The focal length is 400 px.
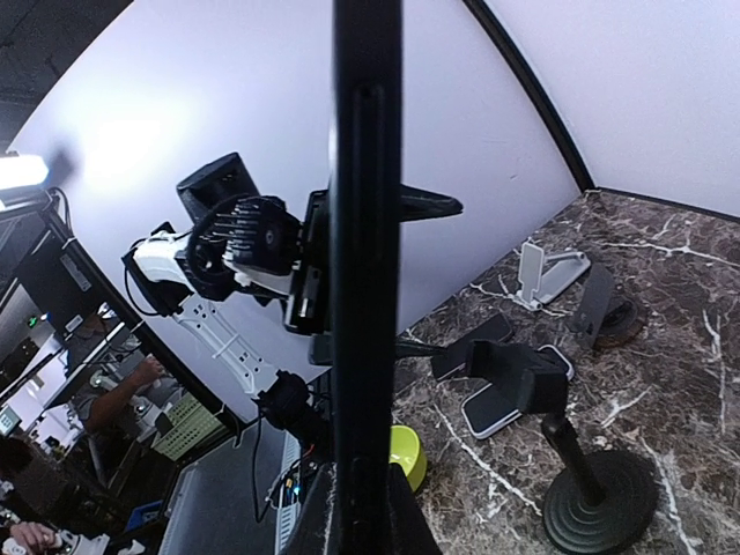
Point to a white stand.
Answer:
(544,272)

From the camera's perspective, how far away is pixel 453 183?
789 mm

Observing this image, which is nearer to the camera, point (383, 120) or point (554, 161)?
point (383, 120)

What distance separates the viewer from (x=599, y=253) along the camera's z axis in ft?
1.892

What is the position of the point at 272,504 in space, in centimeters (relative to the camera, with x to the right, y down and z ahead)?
(-14.8, 38.4, 58.9)

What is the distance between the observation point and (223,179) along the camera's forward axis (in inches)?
11.16

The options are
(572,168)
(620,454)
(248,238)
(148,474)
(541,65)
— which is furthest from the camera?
(148,474)

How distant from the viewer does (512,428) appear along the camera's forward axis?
0.436 m

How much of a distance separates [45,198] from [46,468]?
2305mm

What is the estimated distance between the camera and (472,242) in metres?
0.824

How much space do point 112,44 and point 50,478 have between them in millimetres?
2638

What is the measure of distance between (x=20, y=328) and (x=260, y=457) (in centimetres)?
420.2

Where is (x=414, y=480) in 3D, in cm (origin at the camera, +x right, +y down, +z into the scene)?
(6.5, 24.0, 42.7)

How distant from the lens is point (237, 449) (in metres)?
0.835

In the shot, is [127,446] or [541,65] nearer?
[541,65]

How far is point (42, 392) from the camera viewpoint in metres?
2.936

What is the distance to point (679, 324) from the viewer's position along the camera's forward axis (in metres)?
0.365

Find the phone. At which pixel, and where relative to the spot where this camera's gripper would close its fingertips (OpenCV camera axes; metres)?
(493, 409), offset (0.170, 0.116, 0.375)

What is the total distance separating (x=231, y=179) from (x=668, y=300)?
0.519 m
